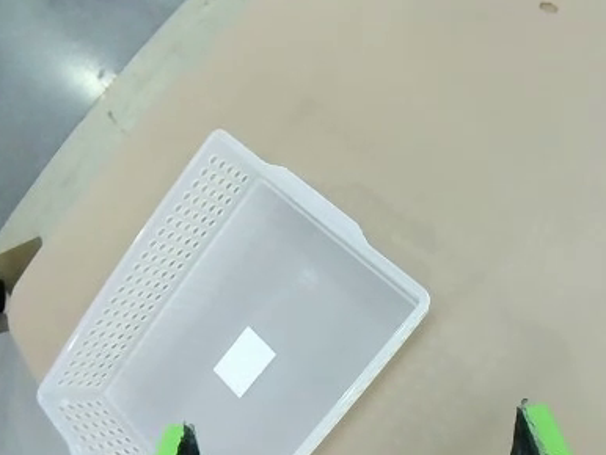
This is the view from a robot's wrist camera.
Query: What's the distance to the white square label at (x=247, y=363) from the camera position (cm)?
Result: 46.6
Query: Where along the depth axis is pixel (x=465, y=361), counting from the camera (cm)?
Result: 40.1
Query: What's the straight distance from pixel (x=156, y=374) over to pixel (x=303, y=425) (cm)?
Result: 15.0
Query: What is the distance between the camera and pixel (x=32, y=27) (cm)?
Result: 199.3
